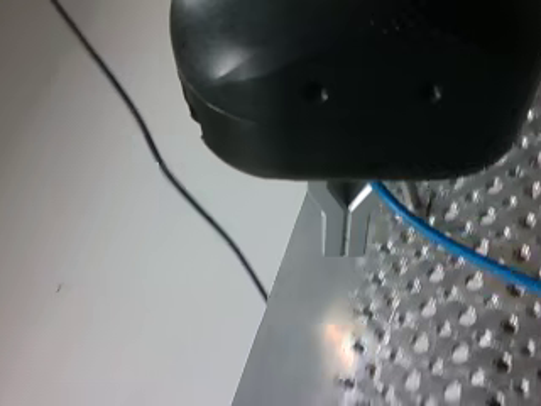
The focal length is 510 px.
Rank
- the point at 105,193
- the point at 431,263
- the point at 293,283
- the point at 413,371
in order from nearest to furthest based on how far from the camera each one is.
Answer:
the point at 413,371 < the point at 431,263 < the point at 293,283 < the point at 105,193

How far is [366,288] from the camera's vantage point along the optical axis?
286 mm

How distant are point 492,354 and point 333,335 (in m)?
0.08

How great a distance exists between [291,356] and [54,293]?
36.37 inches

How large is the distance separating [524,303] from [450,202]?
0.227 ft

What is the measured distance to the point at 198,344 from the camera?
92.3 centimetres

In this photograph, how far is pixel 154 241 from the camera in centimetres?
104.3

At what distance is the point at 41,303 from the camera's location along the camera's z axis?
1.09m

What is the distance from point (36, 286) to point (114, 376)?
28.9 centimetres

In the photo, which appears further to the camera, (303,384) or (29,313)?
(29,313)

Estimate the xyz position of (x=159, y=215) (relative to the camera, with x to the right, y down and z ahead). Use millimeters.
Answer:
(-224, 26, 1063)

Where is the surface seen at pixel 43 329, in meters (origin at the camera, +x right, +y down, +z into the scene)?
(-0.453, 0.253, 1.059)

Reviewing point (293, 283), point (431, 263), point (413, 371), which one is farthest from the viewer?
point (293, 283)

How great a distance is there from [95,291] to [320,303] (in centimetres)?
85.3

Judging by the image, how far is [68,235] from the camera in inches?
44.68

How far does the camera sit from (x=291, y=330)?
0.954 feet

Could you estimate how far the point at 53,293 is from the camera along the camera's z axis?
1.08 m

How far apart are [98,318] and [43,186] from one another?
0.39 meters

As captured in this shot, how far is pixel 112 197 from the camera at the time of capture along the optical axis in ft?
3.72

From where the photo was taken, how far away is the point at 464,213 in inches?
11.16

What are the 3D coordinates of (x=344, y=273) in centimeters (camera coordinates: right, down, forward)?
(4.3, 4.1, 29.5)

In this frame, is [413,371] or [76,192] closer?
[413,371]
